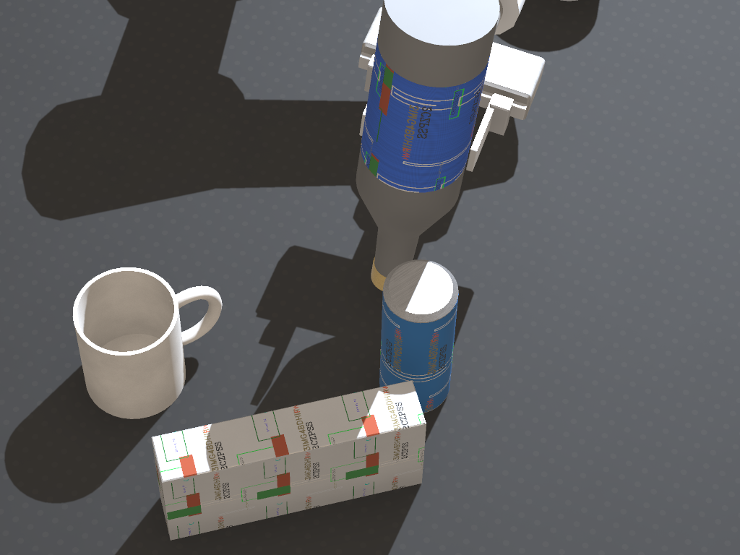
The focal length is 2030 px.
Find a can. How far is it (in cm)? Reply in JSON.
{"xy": [419, 329], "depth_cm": 141.7}
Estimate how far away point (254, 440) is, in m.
1.402
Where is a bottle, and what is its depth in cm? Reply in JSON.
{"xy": [420, 117], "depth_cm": 135.7}
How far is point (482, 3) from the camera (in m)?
1.327
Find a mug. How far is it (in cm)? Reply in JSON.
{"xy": [131, 325], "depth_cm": 154.0}
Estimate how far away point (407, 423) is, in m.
1.412
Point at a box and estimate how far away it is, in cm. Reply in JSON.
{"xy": [290, 459], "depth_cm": 140.4}
